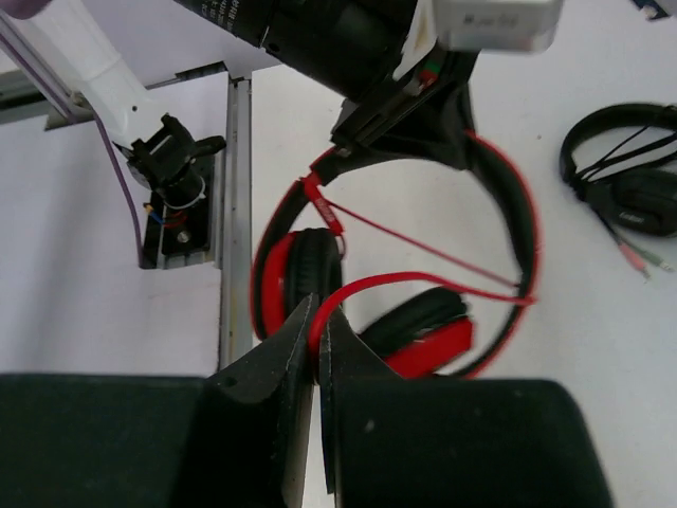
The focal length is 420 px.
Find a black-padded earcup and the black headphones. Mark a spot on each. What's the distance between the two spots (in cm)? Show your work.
Black-padded earcup: pixel (436, 307), depth ≈ 23.2 cm
Black headphones: pixel (636, 198), depth ≈ 43.7 cm
Gap in the image plane ≈ 27.8 cm
Depth gap = 43.7 - 23.2 = 20.5 cm
Straight-line distance = √(gap in the image plane² + depth gap²) = √(27.8² + 20.5²) = 34.5 cm
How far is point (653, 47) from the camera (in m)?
0.62
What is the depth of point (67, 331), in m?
0.55
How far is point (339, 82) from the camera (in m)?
0.22
